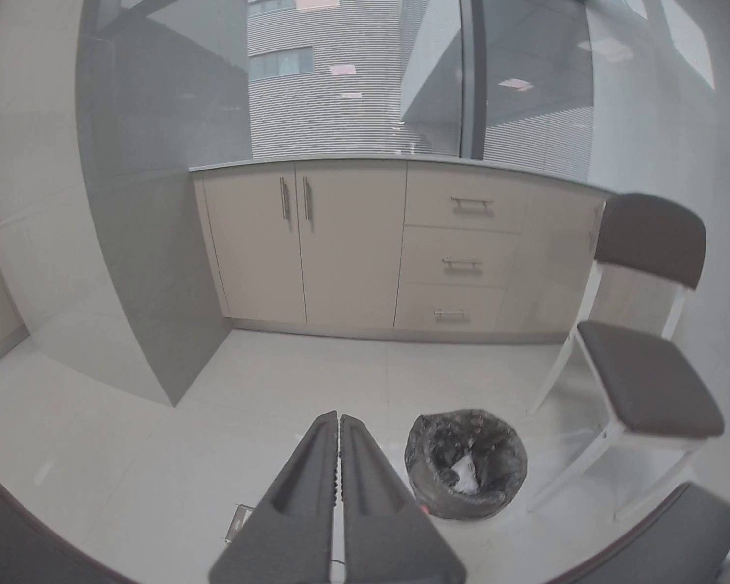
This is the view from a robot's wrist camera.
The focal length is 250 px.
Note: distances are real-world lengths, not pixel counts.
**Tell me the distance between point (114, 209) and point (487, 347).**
About 1.514 meters.

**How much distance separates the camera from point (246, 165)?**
About 0.769 meters.

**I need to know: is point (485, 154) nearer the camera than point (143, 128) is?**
Nope.

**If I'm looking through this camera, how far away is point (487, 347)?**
About 1.161 meters.

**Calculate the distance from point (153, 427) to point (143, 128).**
About 0.995 meters.

